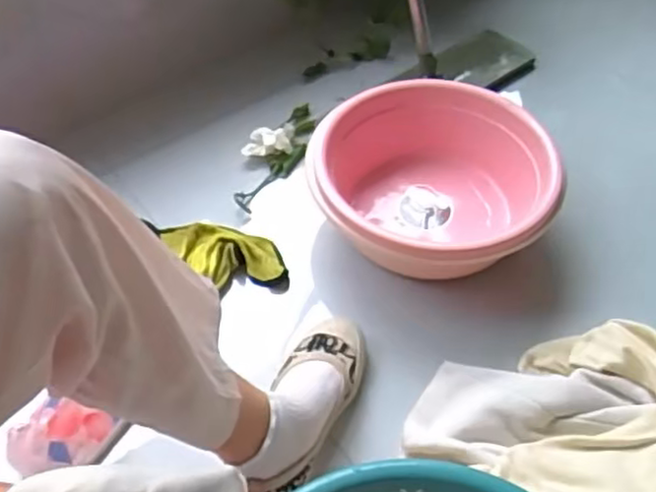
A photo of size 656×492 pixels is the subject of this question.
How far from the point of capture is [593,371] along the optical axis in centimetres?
76.3

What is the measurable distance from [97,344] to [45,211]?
0.333ft

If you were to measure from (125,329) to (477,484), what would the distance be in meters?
0.332

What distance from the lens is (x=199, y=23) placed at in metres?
1.337

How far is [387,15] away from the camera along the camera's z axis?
1245 mm

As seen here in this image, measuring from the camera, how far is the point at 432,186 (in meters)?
0.996

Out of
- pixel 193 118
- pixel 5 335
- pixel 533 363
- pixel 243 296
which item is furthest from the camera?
pixel 193 118

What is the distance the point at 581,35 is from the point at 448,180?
0.524m

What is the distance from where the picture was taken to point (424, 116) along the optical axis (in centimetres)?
96.6

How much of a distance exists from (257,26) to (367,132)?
0.481 metres

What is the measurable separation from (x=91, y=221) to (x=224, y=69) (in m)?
0.826

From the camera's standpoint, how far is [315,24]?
4.151 feet

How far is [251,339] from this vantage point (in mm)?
973

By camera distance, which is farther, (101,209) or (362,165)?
(362,165)

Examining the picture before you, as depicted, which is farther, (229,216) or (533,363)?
(229,216)

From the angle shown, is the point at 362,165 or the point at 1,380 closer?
the point at 1,380

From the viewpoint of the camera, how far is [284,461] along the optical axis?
660 millimetres

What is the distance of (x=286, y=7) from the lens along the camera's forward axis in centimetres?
127.7

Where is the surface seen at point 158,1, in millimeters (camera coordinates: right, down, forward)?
(-332, -479, 1314)

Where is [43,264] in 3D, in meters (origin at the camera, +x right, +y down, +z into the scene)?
(-0.167, 0.011, 0.396)

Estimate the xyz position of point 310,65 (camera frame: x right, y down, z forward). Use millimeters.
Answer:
(-30, -316, 1176)

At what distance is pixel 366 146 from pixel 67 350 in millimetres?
616

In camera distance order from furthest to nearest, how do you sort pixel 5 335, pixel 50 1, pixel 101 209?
pixel 50 1
pixel 101 209
pixel 5 335
